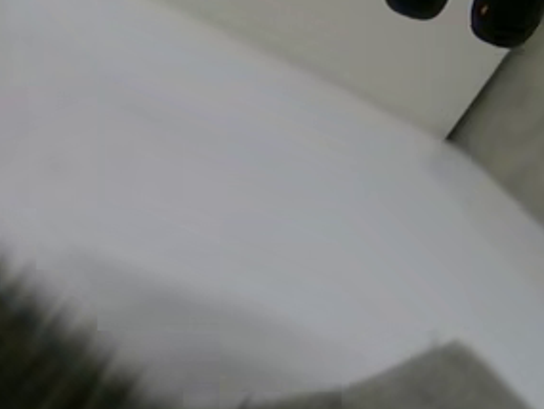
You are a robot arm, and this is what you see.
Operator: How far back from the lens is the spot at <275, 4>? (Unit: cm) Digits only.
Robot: 70.7
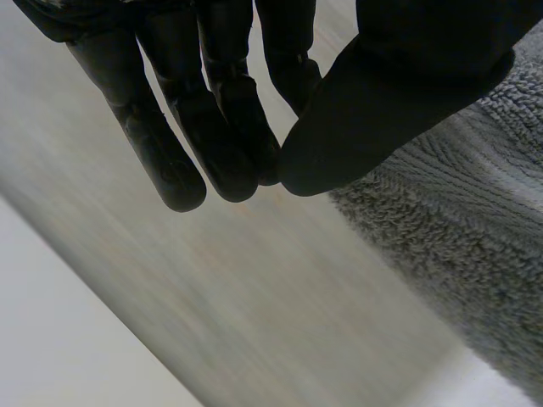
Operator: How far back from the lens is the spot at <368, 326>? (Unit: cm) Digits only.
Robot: 54.2
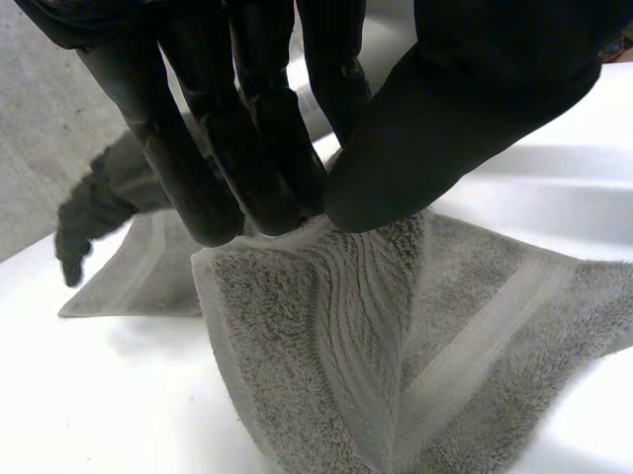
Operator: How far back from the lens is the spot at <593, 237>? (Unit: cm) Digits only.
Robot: 34.8
